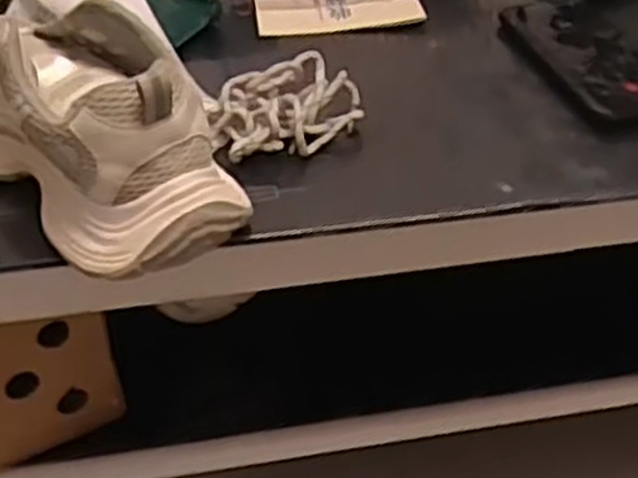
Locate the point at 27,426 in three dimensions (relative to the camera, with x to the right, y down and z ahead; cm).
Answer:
(-21.3, 13.7, 67.5)

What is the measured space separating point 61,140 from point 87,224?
5.0 centimetres

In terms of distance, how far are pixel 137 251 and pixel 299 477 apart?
0.631m

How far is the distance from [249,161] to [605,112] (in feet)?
0.752

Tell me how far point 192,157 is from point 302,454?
0.633 m

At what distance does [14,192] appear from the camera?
0.544 meters

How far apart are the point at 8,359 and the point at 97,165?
0.251m

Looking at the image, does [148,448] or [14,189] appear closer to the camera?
[14,189]

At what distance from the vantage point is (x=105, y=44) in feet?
1.770

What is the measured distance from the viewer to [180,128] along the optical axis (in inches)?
17.52

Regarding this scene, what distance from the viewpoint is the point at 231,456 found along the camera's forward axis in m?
0.971

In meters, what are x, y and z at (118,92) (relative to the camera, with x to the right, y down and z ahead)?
(-0.093, -0.068, 0.425)

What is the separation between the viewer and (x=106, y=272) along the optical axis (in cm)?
46.9

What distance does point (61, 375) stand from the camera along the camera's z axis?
665 millimetres

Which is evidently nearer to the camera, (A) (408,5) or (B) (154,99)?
(B) (154,99)

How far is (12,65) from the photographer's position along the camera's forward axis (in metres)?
0.459

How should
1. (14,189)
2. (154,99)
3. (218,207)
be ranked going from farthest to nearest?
(14,189), (218,207), (154,99)

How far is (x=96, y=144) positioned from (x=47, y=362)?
26.9cm

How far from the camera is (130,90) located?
424 millimetres

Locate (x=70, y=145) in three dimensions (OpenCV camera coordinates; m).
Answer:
(-0.121, -0.045, 0.444)

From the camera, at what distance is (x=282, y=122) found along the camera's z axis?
56.7cm

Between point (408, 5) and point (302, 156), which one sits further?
point (408, 5)

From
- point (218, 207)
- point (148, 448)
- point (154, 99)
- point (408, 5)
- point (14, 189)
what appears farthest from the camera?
point (148, 448)
